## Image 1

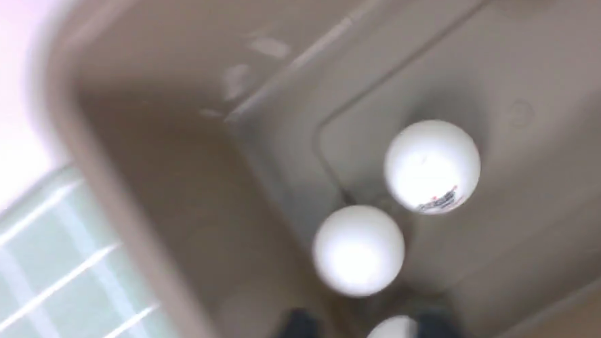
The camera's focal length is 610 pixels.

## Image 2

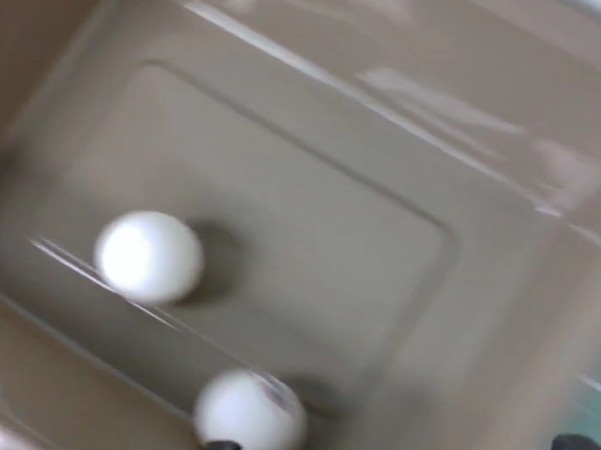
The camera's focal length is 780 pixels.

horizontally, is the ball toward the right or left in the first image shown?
right
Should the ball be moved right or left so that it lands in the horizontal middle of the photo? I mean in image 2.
right
